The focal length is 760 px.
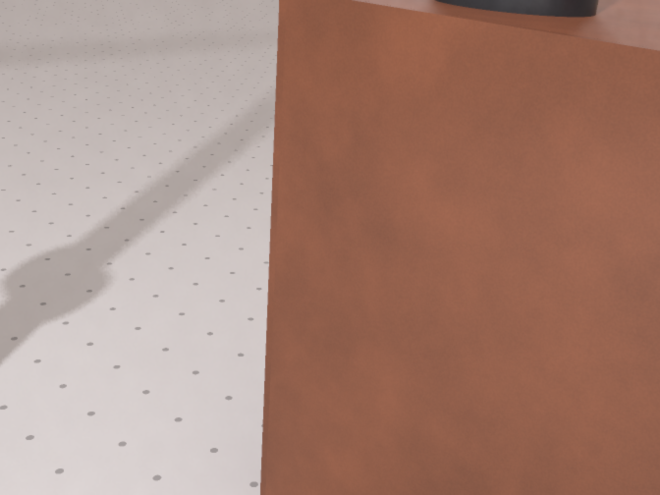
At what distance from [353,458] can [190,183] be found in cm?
76.7

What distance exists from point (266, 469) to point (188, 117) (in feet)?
3.562

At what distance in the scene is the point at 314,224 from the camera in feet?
1.102

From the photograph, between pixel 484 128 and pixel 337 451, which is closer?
pixel 484 128

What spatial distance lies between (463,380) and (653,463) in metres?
0.076

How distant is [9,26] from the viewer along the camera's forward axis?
222.2cm

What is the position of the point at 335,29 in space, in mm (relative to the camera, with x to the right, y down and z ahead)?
(2, -86, 300)

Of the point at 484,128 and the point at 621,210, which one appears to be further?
the point at 484,128

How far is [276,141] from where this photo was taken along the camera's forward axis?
344 millimetres

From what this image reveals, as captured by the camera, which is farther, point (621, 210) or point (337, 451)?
point (337, 451)

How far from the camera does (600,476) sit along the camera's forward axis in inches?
10.63

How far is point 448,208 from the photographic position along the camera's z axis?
0.936 ft

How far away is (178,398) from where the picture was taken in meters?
0.601

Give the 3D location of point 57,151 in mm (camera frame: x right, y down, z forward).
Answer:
(-410, -144, 1163)

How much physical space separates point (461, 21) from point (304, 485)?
9.59 inches

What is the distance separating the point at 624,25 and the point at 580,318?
113 mm

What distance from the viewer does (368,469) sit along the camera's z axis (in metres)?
0.353

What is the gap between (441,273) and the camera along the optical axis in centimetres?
29.5

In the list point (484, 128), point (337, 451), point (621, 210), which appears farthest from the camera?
point (337, 451)

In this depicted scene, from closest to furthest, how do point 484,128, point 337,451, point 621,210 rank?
1. point 621,210
2. point 484,128
3. point 337,451

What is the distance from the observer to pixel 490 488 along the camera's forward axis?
1.004ft

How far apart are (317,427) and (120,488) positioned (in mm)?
201

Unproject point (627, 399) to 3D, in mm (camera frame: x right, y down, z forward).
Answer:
(101, 51, 255)
